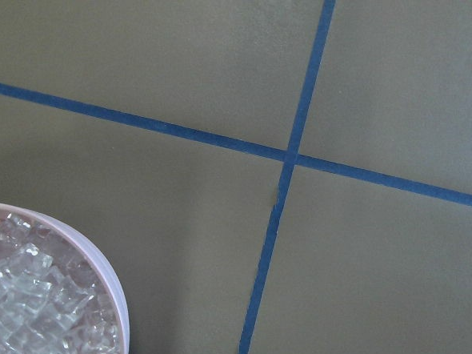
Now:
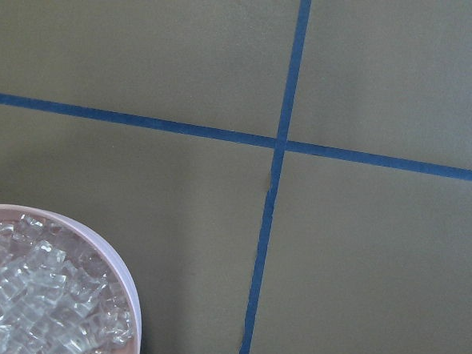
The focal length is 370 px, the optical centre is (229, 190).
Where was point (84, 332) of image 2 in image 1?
[66, 346]
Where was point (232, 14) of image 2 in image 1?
[249, 17]
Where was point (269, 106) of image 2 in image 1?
[281, 116]
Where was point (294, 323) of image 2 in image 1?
[291, 349]
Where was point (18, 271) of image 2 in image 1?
[0, 274]
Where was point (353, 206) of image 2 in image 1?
[362, 228]
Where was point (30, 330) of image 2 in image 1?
[7, 340]
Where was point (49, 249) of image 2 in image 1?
[35, 253]
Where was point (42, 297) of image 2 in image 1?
[23, 305]
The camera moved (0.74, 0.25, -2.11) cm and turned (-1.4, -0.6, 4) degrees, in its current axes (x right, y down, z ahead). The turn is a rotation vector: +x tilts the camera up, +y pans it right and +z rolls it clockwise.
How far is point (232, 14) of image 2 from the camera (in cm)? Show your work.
Same point in image 1: (249, 17)
Lens distortion: small
Without the rotation = (249, 17) rotated by (1.4, 0.6, -4) degrees = (241, 5)
Parallax in x = 241 - 232 = 9 px, too small to triangulate
Depth: about 35.2 cm
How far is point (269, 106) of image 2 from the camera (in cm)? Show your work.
Same point in image 1: (281, 116)
Lens distortion: small
Without the rotation = (281, 116) rotated by (1.4, 0.6, -4) degrees = (280, 103)
Parallax in x = 280 - 269 = 11 px
Pixels from centre = 280 - 229 = 51 px
Depth = (focal length * move right - pixels from centre * move ahead) / parallax = (370 * 0.74 - 51 * (-2.11)) / 11 = (273.8 - (-107.61)) / 11 = 381.41 / 11 = 34.7 cm
